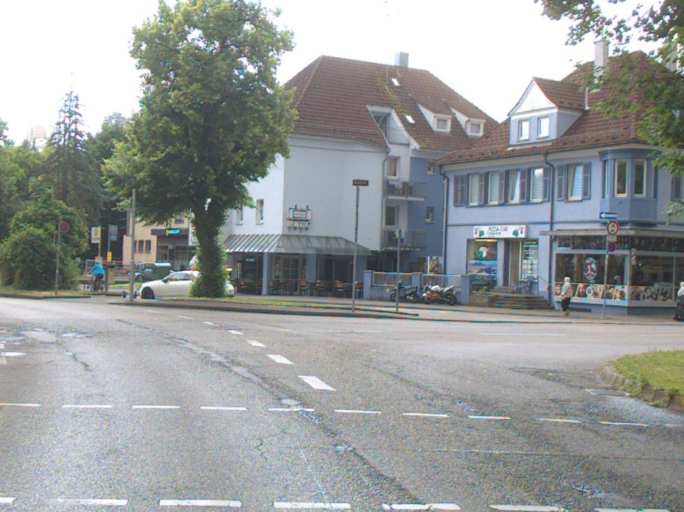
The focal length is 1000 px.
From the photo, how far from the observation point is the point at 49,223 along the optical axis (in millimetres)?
43332

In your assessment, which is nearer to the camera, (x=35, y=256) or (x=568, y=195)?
(x=35, y=256)

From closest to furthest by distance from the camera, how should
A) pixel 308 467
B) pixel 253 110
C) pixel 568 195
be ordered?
pixel 308 467
pixel 253 110
pixel 568 195

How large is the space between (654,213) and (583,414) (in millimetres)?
35608

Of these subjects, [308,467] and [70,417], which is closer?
[308,467]

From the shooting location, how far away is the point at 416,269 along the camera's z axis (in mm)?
61188

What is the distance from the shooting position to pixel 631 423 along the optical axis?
10.6m

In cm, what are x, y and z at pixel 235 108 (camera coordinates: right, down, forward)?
(-398, -523, 3705)

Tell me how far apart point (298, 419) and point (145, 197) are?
29.7 m

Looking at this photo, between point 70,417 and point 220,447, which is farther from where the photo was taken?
point 70,417

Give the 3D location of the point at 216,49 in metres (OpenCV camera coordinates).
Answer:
(-4.49, -7.08, 35.55)

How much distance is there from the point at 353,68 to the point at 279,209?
41.0 feet

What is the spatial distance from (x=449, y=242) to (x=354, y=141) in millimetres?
8234

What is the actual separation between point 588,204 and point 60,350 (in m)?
34.3

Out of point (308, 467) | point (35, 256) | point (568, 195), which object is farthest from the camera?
point (568, 195)

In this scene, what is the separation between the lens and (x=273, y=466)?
7513 millimetres

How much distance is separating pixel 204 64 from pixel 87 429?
2660cm

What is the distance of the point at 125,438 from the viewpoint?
8302 millimetres

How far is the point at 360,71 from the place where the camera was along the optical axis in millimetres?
64438

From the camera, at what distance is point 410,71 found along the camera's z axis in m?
67.6

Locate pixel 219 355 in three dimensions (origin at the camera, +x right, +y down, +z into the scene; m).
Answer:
(-2.01, 1.55, 16.18)

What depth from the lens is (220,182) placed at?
127 feet

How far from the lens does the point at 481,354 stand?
19122 mm
